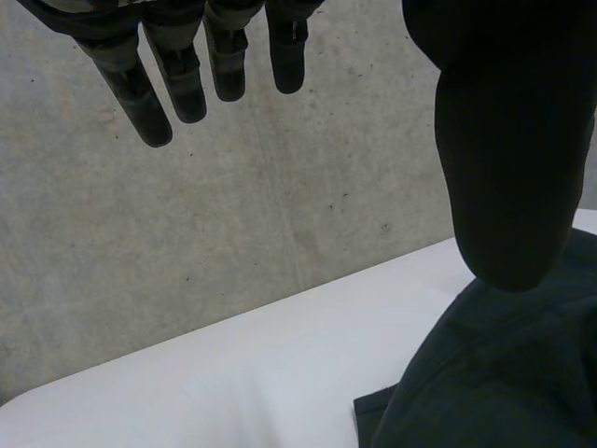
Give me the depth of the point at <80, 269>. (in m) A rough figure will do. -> approx. 0.63 metres
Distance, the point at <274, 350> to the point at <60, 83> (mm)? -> approx. 546 millimetres
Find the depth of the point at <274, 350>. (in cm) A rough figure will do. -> approx. 57 centimetres
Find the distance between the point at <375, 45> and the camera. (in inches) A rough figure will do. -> approx. 29 inches
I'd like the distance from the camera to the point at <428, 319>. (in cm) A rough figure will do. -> approx. 56 centimetres
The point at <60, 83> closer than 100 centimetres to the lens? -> yes
